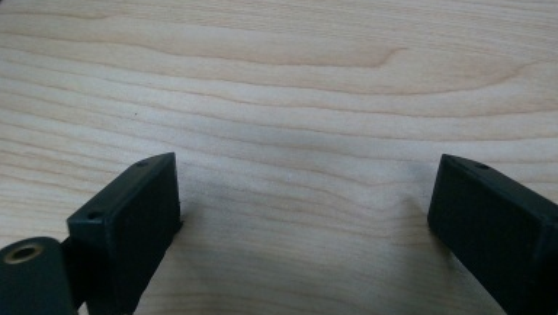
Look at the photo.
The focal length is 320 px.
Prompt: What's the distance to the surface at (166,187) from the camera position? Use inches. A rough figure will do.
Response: It's 3 inches away.

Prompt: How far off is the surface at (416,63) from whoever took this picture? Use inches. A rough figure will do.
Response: I'd say 5 inches.

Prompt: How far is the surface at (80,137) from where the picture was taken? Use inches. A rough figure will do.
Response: It's 4 inches away.

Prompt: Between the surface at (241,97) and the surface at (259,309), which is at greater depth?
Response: Probably the surface at (241,97).

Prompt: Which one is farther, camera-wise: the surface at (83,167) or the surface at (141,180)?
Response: It's the surface at (83,167).

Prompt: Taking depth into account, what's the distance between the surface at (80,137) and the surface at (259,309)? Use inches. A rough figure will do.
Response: Looks like 3 inches.

